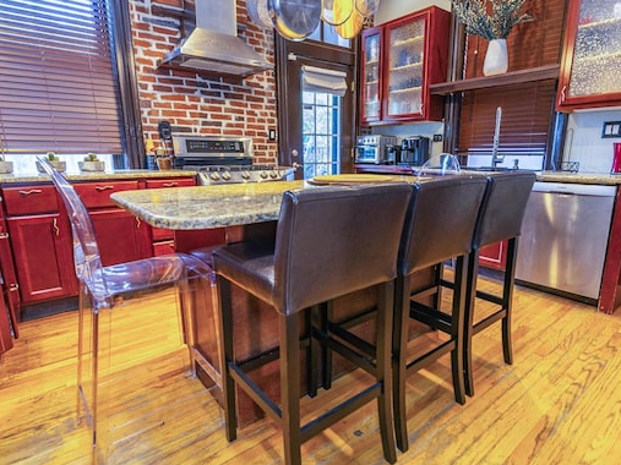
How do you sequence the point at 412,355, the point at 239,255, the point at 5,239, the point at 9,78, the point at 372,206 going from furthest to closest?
the point at 9,78
the point at 5,239
the point at 412,355
the point at 239,255
the point at 372,206

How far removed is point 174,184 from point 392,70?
273 centimetres

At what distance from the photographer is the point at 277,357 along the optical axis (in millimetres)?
1389

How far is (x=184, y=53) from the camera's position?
2.78 metres

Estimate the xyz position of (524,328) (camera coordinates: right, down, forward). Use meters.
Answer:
(1.31, 0.59, 2.10)

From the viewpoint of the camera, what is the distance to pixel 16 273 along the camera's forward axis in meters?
2.32

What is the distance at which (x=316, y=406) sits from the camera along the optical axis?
151cm

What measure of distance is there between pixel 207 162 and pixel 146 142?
529mm

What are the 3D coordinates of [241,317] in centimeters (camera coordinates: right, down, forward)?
(-25, 32, 134)

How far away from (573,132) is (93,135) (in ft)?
13.0

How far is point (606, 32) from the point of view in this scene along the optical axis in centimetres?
231

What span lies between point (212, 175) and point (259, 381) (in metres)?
1.93

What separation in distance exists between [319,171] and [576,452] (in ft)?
12.0

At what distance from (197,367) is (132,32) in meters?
2.79

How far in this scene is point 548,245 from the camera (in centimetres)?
247

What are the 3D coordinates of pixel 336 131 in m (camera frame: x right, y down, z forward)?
(0.34, -1.28, 4.48)

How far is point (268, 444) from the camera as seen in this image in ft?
4.37

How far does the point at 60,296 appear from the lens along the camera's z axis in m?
2.46

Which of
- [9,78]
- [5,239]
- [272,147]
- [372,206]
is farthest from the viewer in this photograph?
[272,147]

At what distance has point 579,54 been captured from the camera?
244 cm

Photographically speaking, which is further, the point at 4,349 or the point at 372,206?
the point at 4,349

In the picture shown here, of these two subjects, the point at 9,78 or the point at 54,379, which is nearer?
the point at 54,379
